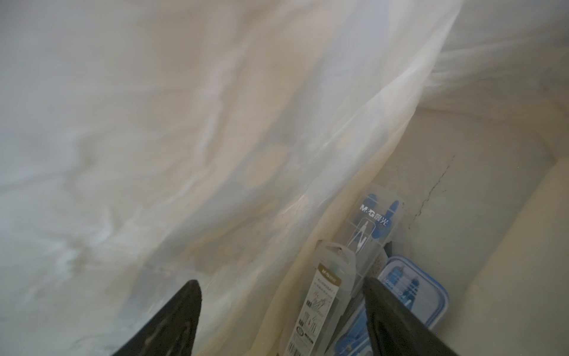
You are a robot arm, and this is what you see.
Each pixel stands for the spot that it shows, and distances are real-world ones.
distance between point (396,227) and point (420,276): 45 millimetres
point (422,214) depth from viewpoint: 200 millimetres
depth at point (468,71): 147 millimetres
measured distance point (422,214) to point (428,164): 48 millimetres
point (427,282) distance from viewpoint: 181 millimetres
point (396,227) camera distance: 203 millimetres
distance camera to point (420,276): 185 millimetres
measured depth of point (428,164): 205 millimetres
